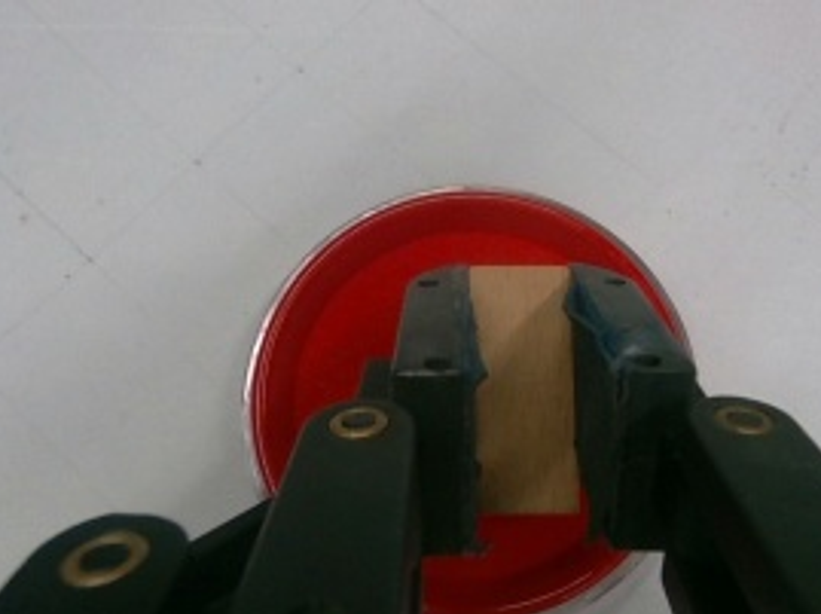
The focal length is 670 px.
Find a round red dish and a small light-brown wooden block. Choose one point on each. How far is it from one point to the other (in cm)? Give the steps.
Round red dish: pixel (541, 569), depth ≈ 11.1 cm
Small light-brown wooden block: pixel (523, 328), depth ≈ 10.1 cm
Gap in the image plane ≈ 4.0 cm
Depth gap = 11.1 − 10.1 = 1.0 cm
Total distance = √(gap in the image plane² + depth gap²) = √(4.0² + 1.0²) = 4.1 cm
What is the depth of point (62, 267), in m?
0.135
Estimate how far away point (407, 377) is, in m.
0.079
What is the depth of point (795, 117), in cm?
14.3
